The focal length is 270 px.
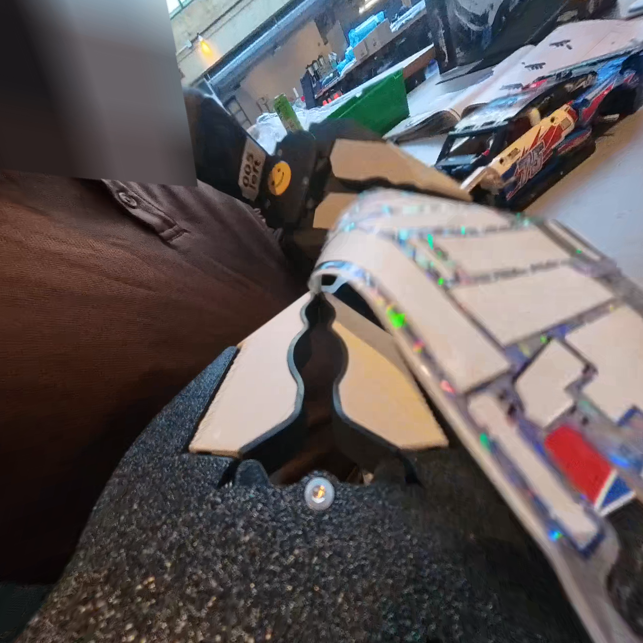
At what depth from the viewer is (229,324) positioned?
0.238 meters

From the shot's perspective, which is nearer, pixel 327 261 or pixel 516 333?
pixel 516 333

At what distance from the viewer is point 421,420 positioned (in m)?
0.071

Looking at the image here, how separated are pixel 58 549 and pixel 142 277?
0.600 feet

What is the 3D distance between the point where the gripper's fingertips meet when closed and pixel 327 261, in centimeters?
4.1

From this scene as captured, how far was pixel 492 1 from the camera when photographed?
2.037 feet

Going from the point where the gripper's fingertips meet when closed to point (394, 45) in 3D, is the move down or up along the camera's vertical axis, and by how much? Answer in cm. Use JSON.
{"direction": "up", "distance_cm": 280.7}

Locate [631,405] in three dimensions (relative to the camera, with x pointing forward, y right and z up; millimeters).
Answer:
(72, 83, -22)

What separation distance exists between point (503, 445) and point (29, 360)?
0.231 meters

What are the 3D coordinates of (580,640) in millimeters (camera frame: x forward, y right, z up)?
(37, 36, -44)

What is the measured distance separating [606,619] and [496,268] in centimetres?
8.9

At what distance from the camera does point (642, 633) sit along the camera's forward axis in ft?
0.167

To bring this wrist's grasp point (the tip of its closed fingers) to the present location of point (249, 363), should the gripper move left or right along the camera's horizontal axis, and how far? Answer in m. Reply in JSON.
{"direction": "left", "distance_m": 0.023}

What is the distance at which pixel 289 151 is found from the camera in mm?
211

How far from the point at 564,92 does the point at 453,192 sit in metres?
0.237

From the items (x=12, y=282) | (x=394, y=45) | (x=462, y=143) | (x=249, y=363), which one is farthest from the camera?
(x=394, y=45)

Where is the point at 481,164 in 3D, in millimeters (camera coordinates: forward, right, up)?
(271, 160, 158)

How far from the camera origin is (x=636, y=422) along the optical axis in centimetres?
7.0

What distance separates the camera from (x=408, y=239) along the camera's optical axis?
105 millimetres

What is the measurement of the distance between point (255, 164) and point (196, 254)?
0.300 ft

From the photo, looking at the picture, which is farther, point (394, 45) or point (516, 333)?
point (394, 45)

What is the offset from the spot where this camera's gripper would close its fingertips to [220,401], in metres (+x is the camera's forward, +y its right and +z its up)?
(-0.078, -0.028, -0.036)

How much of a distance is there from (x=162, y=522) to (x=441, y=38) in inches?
47.54

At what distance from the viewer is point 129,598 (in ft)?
0.129

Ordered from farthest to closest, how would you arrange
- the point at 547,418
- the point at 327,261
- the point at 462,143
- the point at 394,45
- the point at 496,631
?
the point at 394,45 → the point at 462,143 → the point at 327,261 → the point at 547,418 → the point at 496,631

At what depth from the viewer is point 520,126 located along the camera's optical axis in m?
0.262

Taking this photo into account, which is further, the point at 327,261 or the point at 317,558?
the point at 327,261
